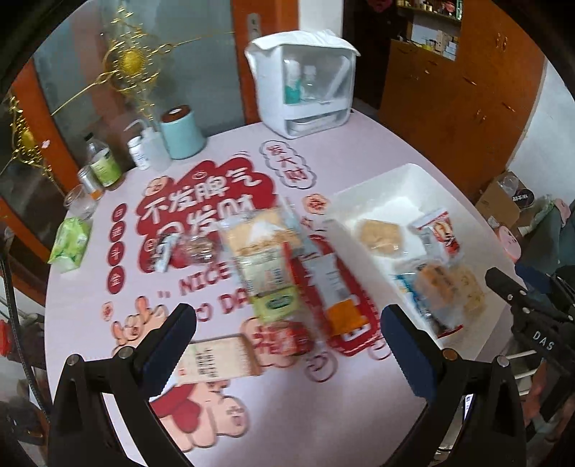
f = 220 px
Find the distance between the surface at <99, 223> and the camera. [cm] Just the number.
43.5

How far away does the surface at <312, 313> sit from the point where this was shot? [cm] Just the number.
31.5

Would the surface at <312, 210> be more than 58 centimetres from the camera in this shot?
no

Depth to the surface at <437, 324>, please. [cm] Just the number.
27.0

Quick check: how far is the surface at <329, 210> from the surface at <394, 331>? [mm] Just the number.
268

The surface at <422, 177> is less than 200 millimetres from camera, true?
no

